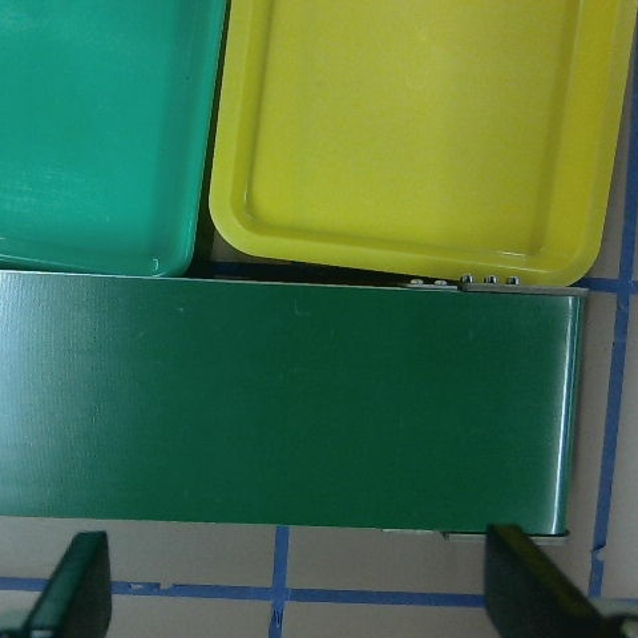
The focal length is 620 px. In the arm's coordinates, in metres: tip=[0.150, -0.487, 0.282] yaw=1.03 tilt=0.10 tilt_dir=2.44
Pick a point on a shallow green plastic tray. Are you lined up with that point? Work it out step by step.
Shallow green plastic tray: pixel (27, 133)
Spot straight below the gripper: (263, 411)
Offset right in the picture ≈ -0.157 m
Offset up in the picture ≈ 0.188 m
Picture right, in the arm's axes = (cos(yaw), sin(yaw)) = (cos(1.03), sin(1.03)) = (0.515, 0.857)
Picture up, in the arm's axes = (-sin(yaw), cos(yaw)) = (-0.857, 0.515)
Move = offset right × picture right + offset up × picture up = -0.157 × (0.515, 0.857) + 0.188 × (-0.857, 0.515) = (-0.242, -0.038) m
New position = tip + move = (0.150, -0.487) + (-0.242, -0.038) = (-0.092, -0.525) m
Distance to move = √((-0.242)² + (-0.038)²) = 0.245 m
Lined up (within 0.02 m)? 0.245 ≥ 0.02, so no
